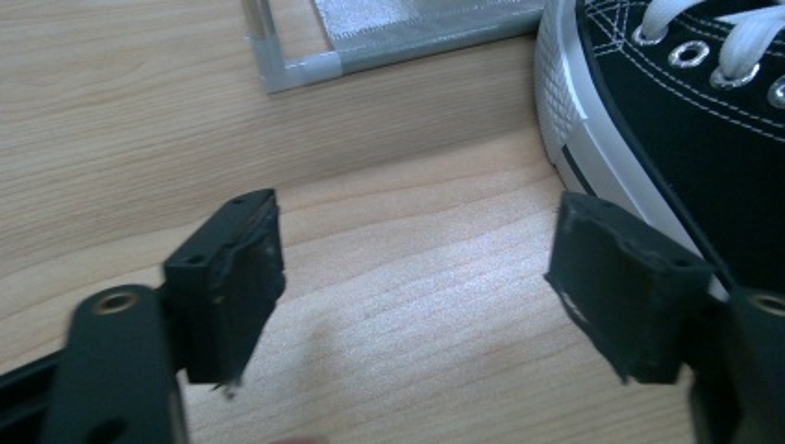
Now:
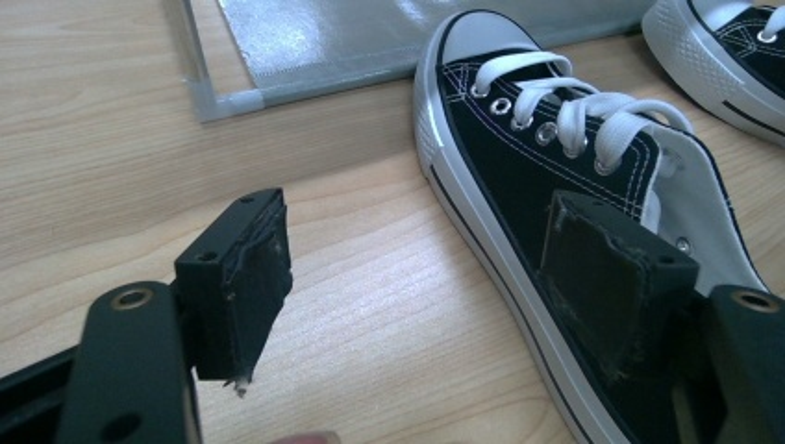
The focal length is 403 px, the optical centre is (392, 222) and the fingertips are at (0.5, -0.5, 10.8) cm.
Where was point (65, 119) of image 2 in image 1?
[126, 91]
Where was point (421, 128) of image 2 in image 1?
[549, 95]
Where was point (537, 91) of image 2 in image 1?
[765, 25]
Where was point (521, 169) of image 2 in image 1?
[732, 147]
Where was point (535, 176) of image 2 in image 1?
[761, 154]
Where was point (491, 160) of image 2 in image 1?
[671, 135]
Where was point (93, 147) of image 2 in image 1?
[150, 122]
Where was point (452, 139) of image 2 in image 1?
[603, 107]
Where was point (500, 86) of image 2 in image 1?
[687, 24]
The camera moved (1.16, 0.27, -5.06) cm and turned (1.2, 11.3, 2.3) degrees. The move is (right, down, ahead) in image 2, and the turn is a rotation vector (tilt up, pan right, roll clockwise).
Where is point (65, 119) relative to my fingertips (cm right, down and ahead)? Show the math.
In image 1: (126, 91)
Lens distortion: small
With the camera's turn undone = (126, 91) rotated by (-1.2, -11.3, -2.3) degrees = (-11, 93)
Parallax in x = -11 − 65 = -76 px
Pixels from centre = -11 − 392 = -403 px
Depth = (focal length × move right − pixels from centre × move ahead) / parallax = (403 × 1.16 − (-403) × (-5.06)) / (-76) = (467.48 − 2039.18) / (-76) = -1571.7 / (-76) = 20.7 cm
Right of the camera ≈ -17.0 cm
Down from the camera ≈ -5.4 cm
Offset = (right, down, depth) − fingertips = (-17.0, -5.4, 20.7) − (0.5, -0.5, 10.8) = (-17.5, -4.9, 9.9) cm
If I closed now, would that point be between the fingertips? no
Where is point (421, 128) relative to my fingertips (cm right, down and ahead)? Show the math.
In image 1: (549, 95)
Lens distortion: small
With the camera's turn undone = (549, 95) rotated by (-1.2, -11.3, -2.3) degrees = (458, 106)
Parallax in x = 458 − 421 = 37 px
Pixels from centre = 458 − 392 = 66 px
Depth = (focal length × move right − pixels from centre × move ahead) / parallax = (403 × 1.16 − 66 × (-5.06)) / 37 = (467.48 − (-333.96)) / 37 = 801.44 / 37 = 21.7 cm
Right of the camera = (x − centre x) × depth / focal length = (421 − 392) × 21.7 / 403 = 1.6 cm
Down from the camera = (y − centre y) × depth / focal length = (128 − 222) × 21.7 / 403 = -5.1 cm
Offset = (right, down, depth) − fingertips = (1.6, -5.1, 21.7) − (0.5, -0.5, 10.8) = (1.1, -4.6, 10.9) cm
If I closed now, would that point be between the fingertips? no
